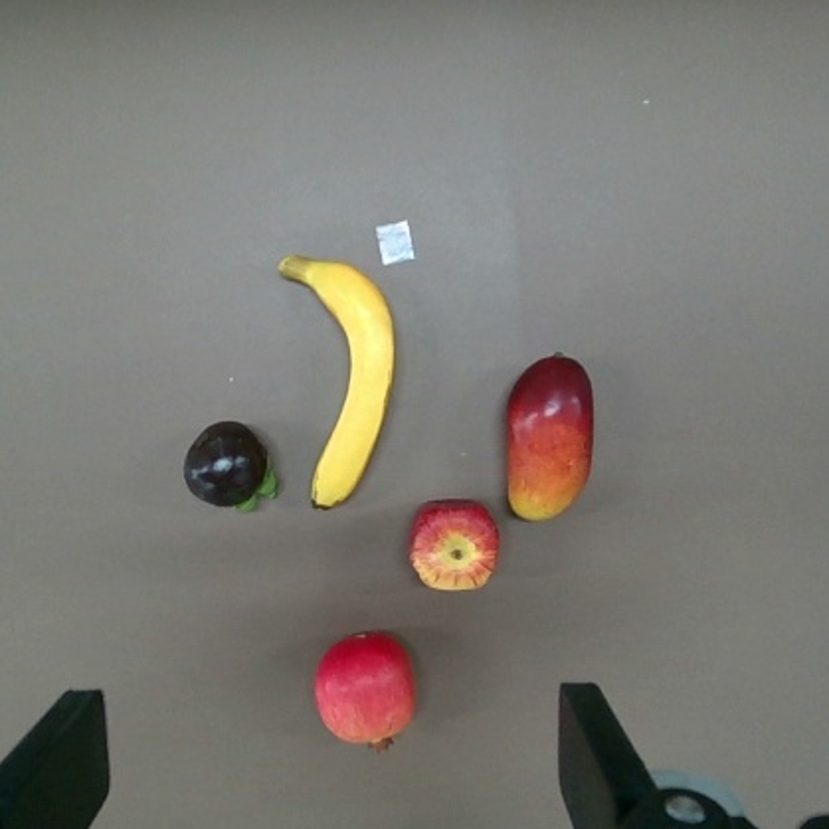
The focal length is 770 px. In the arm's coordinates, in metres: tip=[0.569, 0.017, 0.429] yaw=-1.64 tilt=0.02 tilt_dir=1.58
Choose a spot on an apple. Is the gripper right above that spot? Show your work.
Apple: at (456, 543)
Where the gripper would land: (386, 443)
Offset right in the picture ≈ 0.050 m
Offset up in the picture ≈ -0.064 m
Picture right, in the arm's axes = (cos(yaw), sin(yaw)) = (cos(-1.64), sin(-1.64)) = (-0.069, -0.998)
Picture up, in the arm's axes = (-sin(yaw), cos(yaw)) = (0.998, -0.069)
Move = offset right × picture right + offset up × picture up = 0.050 × (-0.069, -0.998) + (-0.064) × (0.998, -0.069) = (-0.067, -0.045) m
Goal = tip + move = (0.569, 0.017) + (-0.067, -0.045) = (0.502, -0.028) m
Distance to move = √((-0.067)² + (-0.045)²) = 0.081 m
Lined up (within 0.02 m)? 0.081 ≥ 0.02, so no
